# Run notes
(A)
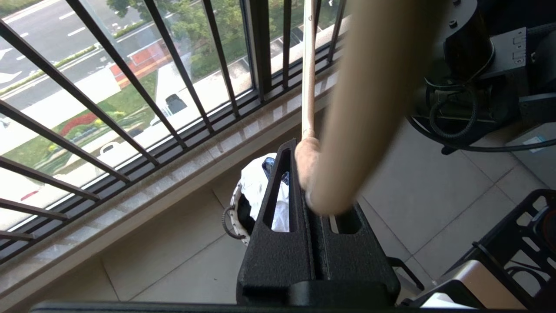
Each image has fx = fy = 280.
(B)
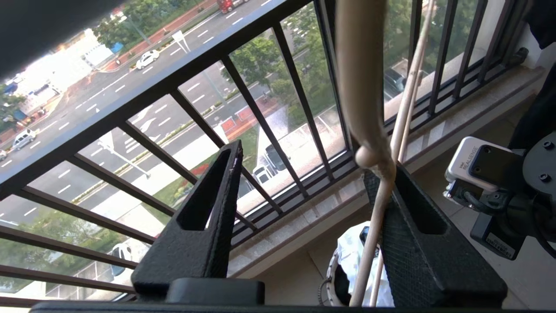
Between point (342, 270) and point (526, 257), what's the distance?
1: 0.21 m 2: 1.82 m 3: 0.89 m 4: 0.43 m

3

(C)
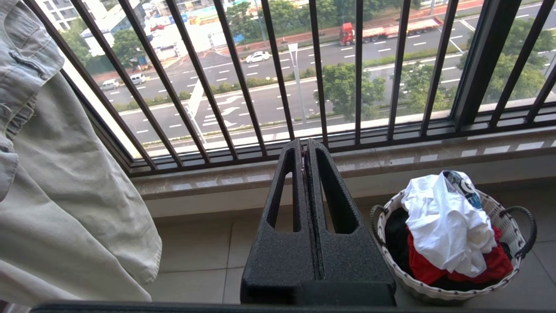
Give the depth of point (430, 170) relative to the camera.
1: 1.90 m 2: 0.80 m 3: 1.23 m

3

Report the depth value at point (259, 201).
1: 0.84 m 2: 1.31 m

2

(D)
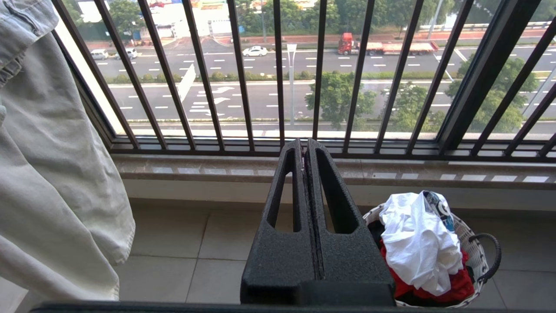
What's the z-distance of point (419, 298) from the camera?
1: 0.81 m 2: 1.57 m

1

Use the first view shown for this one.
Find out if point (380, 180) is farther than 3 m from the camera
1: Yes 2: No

2

